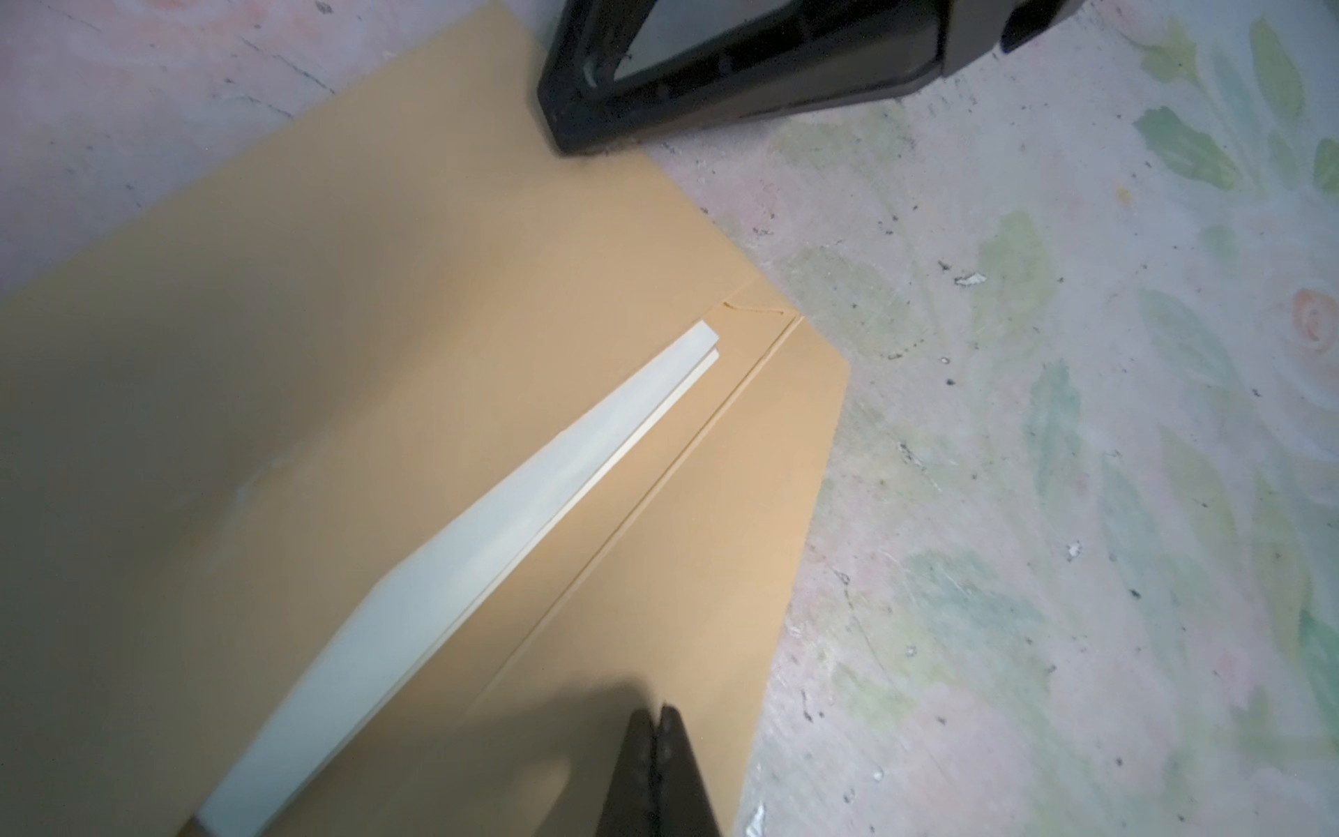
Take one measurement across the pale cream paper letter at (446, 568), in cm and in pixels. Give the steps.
True size: about 1.6 cm
Opposite edges: (422, 545), (482, 602)
Size in the image = sqrt((482 - 422)^2 + (602 - 545)^2) = 83 px
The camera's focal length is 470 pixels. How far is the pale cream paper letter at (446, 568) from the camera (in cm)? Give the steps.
Depth = focal length * true size / size in the image = 470 * 1.6 / 83 = 9.1 cm
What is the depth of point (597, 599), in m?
0.100
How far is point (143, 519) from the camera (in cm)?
8.3
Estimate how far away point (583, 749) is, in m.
0.094
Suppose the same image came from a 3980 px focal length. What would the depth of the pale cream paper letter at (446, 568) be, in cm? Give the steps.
Depth = focal length * true size / size in the image = 3980 * 1.6 / 83 = 76.7 cm
